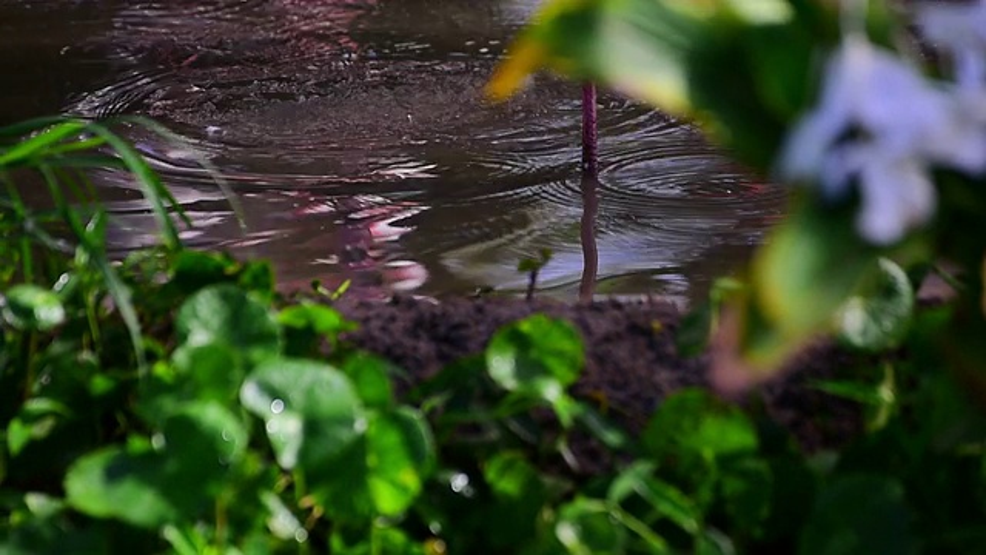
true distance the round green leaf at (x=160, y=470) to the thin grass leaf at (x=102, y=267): 16.4 centimetres.
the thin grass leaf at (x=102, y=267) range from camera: 112.5 centimetres.
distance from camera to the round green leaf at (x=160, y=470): 100.0 centimetres.
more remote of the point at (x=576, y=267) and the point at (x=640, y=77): The point at (x=576, y=267).
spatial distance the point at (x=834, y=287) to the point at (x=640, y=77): 12.5 centimetres.
